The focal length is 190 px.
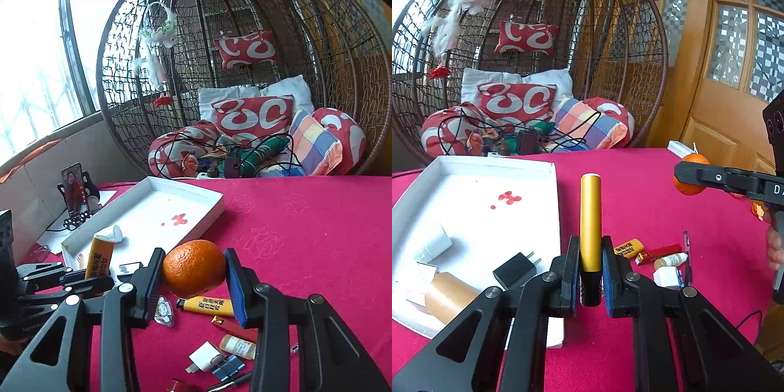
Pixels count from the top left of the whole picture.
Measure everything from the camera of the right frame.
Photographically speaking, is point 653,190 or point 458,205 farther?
point 653,190

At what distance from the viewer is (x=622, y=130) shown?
53.2 cm

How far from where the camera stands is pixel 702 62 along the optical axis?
0.505 metres

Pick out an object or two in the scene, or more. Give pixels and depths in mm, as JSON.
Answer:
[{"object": "white cardboard tray", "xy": [477, 169], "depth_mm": 314}, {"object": "gold cylindrical tube", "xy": [590, 217], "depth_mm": 101}]

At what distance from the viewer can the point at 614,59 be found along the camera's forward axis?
2.401 ft

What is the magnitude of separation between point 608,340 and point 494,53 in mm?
1121

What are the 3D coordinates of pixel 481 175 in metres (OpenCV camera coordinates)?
(-0.211, -0.040, 0.321)

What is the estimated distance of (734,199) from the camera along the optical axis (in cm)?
46.2

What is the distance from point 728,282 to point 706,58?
31.74 inches

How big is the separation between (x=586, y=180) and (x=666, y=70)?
721 millimetres

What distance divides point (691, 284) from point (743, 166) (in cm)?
55.4

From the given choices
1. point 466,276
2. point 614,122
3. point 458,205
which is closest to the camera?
point 466,276

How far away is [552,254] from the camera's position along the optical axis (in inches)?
8.88

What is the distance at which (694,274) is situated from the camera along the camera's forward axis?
0.232m

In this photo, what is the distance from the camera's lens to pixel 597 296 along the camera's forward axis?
0.098m

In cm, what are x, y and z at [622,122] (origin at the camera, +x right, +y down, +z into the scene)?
(10.7, -23.0, 54.0)

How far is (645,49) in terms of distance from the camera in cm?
59.2

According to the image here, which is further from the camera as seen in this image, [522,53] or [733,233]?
[522,53]
